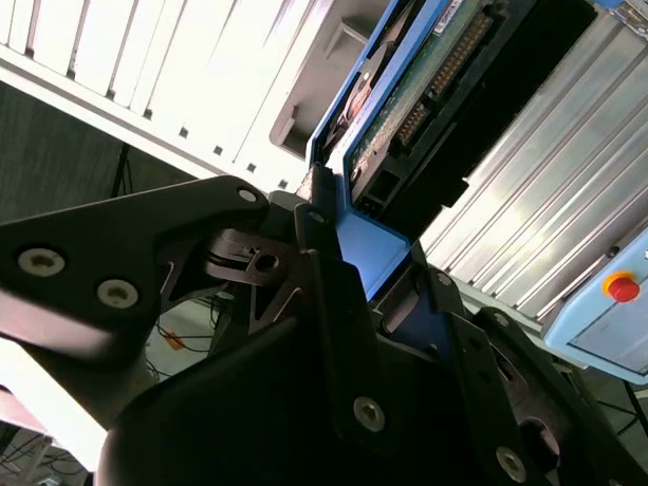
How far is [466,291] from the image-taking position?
1.808ft

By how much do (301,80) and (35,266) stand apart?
14.95 inches

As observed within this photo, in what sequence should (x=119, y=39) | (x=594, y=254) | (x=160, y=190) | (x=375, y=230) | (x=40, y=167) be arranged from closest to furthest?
(x=160, y=190) < (x=375, y=230) < (x=119, y=39) < (x=594, y=254) < (x=40, y=167)

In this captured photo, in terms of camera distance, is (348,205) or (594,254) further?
(594,254)

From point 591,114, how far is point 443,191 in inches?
15.87

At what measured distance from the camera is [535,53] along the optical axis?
10.5cm

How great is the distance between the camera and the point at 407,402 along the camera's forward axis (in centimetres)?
7.9

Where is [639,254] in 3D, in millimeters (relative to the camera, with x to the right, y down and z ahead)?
(362, 13, 472)

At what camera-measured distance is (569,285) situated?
54.8cm

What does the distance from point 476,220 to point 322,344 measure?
1.513 ft

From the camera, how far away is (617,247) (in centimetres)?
48.9

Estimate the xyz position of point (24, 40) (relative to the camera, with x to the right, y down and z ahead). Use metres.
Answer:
(-0.288, -0.195, 0.400)

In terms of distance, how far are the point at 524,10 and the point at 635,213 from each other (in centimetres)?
50.4

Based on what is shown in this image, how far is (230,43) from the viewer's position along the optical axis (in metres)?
0.40

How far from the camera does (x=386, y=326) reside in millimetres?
127

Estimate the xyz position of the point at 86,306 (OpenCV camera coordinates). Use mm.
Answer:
(-36, 10, 64)

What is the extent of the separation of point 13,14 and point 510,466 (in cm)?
51.8

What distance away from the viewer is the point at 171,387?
0.203 ft

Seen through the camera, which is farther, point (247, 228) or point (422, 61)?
point (422, 61)

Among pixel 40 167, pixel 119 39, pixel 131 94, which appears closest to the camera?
pixel 119 39

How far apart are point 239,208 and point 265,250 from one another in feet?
0.04

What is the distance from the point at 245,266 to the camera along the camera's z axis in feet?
0.35

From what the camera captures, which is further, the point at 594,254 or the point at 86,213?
the point at 594,254
